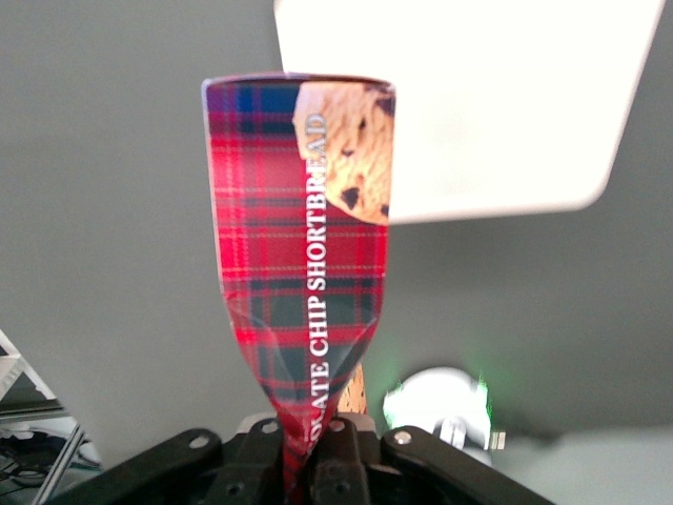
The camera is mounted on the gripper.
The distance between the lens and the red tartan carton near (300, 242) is 94 mm.
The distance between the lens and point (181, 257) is 574 mm.
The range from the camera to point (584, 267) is 632 mm.
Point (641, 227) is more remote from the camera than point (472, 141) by 91 mm.
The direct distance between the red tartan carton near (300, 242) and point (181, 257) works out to 525 mm.
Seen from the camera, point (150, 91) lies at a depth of 446 mm.
